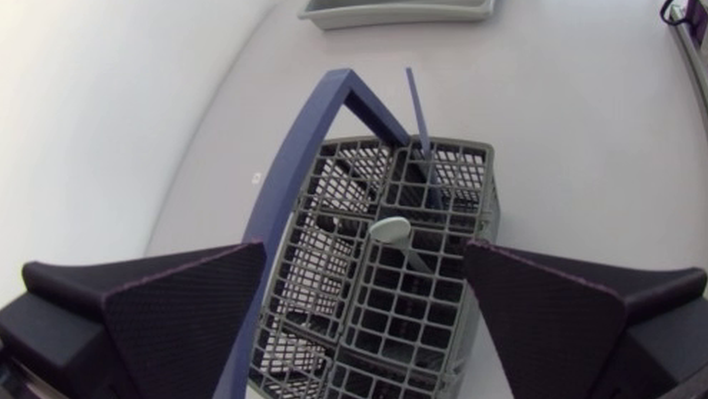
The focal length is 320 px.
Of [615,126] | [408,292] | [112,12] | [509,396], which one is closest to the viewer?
[408,292]

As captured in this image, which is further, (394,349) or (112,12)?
(112,12)

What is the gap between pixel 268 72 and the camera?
1.977ft

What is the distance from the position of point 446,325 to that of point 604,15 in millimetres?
467

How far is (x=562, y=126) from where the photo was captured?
29.5 cm

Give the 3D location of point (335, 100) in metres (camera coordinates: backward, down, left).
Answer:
(-0.160, -0.050, 0.010)

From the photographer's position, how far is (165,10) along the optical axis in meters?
0.529

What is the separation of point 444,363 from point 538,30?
425mm

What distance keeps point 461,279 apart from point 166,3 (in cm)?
75.1

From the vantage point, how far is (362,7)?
45.8 centimetres

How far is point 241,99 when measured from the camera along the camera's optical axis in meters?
0.610

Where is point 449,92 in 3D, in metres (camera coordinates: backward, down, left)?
(-0.383, -0.135, -0.122)

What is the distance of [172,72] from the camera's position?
585 mm

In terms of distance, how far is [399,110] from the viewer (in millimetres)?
407

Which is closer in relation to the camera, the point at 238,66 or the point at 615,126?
the point at 615,126

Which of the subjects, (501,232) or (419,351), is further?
(501,232)

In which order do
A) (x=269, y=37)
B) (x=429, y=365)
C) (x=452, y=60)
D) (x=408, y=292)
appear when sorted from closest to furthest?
(x=429, y=365), (x=408, y=292), (x=452, y=60), (x=269, y=37)

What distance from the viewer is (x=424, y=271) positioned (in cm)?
19.9

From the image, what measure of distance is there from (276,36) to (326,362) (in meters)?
0.680

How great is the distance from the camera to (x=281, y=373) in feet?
0.717

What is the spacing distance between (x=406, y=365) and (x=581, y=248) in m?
0.199

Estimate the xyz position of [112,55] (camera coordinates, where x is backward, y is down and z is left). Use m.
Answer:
(-0.457, -0.267, 0.479)

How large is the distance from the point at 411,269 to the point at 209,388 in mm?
155
